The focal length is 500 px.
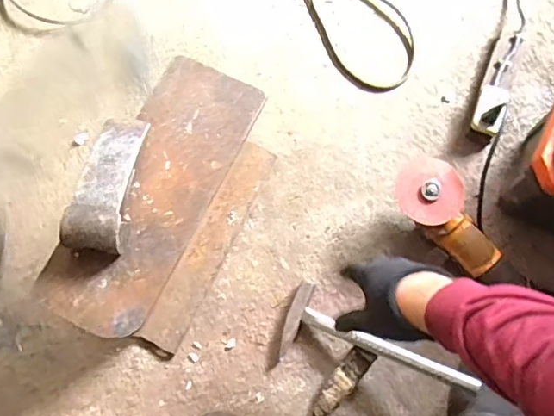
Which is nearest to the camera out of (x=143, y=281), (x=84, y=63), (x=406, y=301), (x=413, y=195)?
(x=406, y=301)

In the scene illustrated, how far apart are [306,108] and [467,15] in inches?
14.42

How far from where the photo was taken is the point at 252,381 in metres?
0.740

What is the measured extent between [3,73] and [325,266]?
2.153ft

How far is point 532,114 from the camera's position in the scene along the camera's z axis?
0.871m

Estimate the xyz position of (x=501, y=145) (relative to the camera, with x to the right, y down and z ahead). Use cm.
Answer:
(38.5, -10.8, 85.0)

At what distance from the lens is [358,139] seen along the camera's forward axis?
33.29 inches

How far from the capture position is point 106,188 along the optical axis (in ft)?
1.673

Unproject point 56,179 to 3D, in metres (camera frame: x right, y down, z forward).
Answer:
(-0.364, -0.047, 0.830)

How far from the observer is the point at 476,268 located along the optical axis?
72.5 cm

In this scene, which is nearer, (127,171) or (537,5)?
(127,171)

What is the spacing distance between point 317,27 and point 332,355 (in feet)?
1.883

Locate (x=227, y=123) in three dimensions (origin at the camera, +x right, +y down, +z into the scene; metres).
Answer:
(-0.056, -0.096, 0.572)

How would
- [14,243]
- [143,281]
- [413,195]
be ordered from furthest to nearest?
[14,243] > [413,195] > [143,281]

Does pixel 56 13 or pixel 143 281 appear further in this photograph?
pixel 56 13

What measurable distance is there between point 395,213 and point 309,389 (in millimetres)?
306

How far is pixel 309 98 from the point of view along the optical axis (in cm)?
86.7

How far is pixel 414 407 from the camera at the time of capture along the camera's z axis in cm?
72.3

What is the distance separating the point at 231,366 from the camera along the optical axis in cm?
74.8

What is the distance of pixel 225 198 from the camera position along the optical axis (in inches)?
31.69

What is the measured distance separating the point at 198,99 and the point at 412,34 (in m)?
0.507

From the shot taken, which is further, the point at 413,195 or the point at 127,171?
the point at 413,195

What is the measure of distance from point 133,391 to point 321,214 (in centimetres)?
39.3
